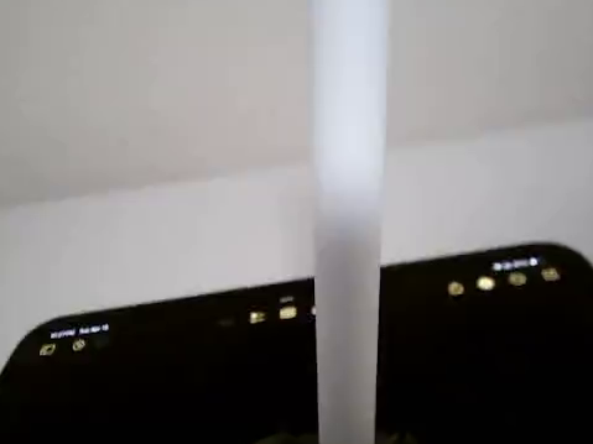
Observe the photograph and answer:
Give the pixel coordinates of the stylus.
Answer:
[347,259]

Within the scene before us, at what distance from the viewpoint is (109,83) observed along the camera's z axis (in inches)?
8.60

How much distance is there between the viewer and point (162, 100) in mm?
222

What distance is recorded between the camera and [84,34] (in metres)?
0.21

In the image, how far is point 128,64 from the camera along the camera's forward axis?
214 mm

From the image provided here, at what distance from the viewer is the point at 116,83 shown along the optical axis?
0.22 meters
